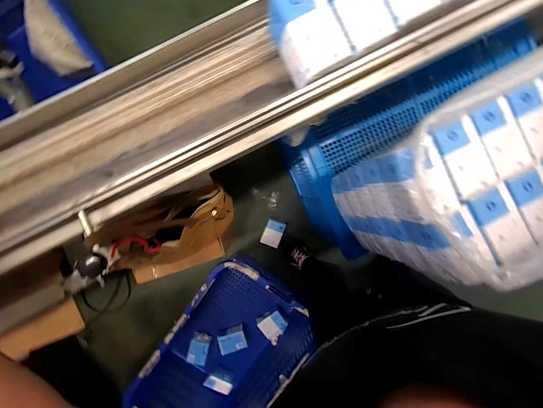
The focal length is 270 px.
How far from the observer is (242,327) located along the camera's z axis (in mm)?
1327

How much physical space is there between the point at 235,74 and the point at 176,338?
1.227m

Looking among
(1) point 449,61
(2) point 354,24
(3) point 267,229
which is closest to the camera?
(2) point 354,24

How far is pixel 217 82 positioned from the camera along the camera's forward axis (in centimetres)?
44.3

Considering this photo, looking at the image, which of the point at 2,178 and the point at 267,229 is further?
the point at 267,229

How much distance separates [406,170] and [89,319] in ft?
4.881

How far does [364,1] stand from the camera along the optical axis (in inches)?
14.18

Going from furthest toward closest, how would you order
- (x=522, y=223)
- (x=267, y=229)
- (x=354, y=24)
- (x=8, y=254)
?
(x=267, y=229) → (x=8, y=254) → (x=522, y=223) → (x=354, y=24)

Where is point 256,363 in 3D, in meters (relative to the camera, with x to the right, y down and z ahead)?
(-0.072, 0.759, 1.298)

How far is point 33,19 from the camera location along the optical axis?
1.026 m

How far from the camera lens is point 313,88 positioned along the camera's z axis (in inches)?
16.09

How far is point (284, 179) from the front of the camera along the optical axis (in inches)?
52.34

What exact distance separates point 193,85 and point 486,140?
0.461 m

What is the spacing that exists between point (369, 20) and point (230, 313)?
1.293 m

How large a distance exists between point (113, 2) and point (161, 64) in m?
1.093

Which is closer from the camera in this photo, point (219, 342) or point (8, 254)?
point (8, 254)

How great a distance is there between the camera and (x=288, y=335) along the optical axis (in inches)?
51.57

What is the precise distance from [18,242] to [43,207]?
0.218 ft

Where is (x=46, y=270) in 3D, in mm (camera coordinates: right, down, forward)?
(-691, 204, 836)

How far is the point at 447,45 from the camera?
46.4 centimetres

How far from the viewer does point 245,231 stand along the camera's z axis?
1.365 metres

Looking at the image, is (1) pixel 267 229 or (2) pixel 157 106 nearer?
(2) pixel 157 106

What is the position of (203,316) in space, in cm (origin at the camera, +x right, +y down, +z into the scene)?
(-32.8, 54.0, 130.8)
